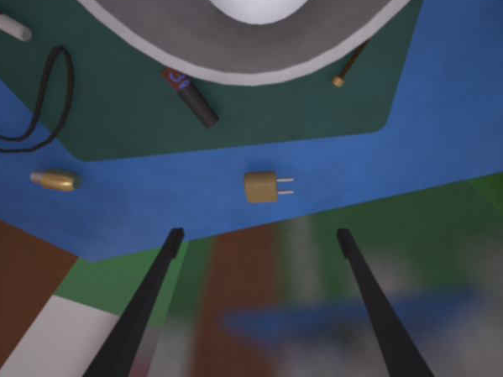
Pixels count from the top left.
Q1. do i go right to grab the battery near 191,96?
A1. no

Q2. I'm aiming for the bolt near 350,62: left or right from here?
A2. right

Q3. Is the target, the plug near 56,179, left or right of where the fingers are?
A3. left

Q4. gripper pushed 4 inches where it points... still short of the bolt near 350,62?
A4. no

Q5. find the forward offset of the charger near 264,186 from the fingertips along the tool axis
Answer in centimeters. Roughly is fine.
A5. 8 centimeters

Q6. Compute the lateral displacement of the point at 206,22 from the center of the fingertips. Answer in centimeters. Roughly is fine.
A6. 2 centimeters left

